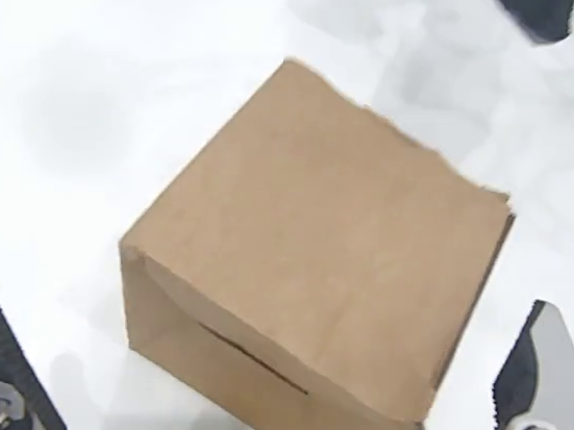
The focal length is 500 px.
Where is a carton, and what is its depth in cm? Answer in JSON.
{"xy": [313, 264], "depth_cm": 11.8}
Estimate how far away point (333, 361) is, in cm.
11.0
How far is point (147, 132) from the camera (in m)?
0.220
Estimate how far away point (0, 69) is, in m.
0.215
